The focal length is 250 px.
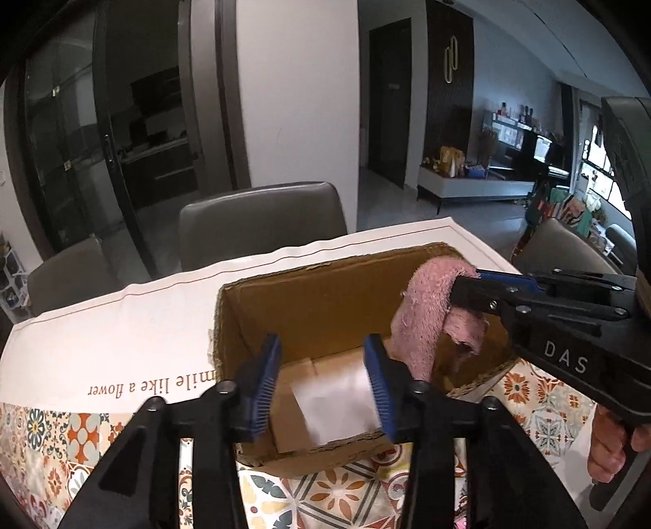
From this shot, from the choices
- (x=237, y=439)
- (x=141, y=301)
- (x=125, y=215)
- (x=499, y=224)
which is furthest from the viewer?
(x=499, y=224)

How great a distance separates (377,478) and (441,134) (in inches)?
108.12

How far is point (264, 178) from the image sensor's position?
1.182 m

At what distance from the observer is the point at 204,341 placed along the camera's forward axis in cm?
33.7

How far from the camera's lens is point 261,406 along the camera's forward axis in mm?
83

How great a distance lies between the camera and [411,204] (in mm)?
2381

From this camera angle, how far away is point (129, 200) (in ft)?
3.424

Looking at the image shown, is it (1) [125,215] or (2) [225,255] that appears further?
(1) [125,215]

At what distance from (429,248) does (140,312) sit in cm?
48.4

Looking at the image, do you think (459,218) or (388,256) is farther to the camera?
(459,218)

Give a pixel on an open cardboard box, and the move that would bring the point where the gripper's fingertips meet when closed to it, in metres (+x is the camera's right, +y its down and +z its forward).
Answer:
(322, 301), offset (0.000, -0.011, 0.113)

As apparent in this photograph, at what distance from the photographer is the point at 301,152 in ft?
3.787

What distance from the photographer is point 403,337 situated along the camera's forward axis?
163 mm

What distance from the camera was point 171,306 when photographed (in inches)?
15.46

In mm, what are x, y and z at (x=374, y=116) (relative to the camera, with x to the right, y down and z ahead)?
(687, -2130, 2775)

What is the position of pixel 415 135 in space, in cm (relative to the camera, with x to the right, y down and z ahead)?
(95.9, -145.7, 216.1)

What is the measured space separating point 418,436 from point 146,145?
3761 millimetres

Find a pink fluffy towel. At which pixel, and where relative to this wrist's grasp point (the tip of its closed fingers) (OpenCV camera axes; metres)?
[423,318], offset (0.066, -0.008, 0.023)

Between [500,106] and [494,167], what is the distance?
83.5 centimetres
